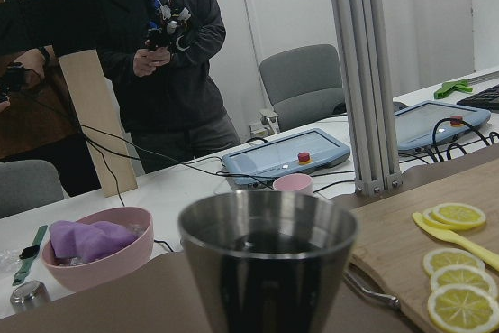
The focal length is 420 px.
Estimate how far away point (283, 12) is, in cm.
259.9
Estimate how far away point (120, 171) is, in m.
1.156
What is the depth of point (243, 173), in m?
1.039
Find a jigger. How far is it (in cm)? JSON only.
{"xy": [274, 295], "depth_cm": 17.8}
